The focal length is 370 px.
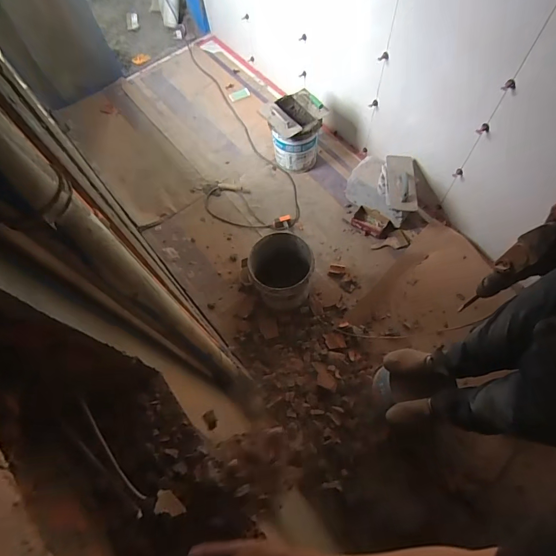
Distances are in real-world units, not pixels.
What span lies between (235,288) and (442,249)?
1178 mm

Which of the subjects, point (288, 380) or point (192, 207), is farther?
point (192, 207)

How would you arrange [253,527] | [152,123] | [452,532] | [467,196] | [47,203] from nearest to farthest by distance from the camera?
1. [47,203]
2. [253,527]
3. [452,532]
4. [467,196]
5. [152,123]

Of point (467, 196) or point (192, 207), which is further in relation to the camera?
point (192, 207)

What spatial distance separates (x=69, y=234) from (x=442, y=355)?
4.084 ft

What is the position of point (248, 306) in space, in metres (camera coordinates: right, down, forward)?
(-0.157, 0.153, 1.967)

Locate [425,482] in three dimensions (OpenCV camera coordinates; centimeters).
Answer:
(62.2, 85.8, 155.3)

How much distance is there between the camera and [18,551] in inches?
7.77

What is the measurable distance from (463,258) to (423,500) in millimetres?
1215

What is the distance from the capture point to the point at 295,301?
191.5 cm

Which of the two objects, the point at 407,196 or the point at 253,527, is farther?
the point at 407,196

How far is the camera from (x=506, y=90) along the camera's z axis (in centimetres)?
141.2

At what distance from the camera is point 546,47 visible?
120.7 cm

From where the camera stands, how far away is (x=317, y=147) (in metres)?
2.359

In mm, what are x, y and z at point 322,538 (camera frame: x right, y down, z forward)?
(168, 972, 1389)

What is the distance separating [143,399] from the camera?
26.48 inches

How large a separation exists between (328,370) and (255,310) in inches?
20.14

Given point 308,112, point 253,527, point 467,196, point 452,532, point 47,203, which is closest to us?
point 47,203

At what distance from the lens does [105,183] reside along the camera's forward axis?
221.2cm

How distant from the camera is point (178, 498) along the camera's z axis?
1.930 ft

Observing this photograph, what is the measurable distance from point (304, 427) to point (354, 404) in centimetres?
25.7

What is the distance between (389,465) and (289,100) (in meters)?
1.965

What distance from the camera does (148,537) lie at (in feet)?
1.875
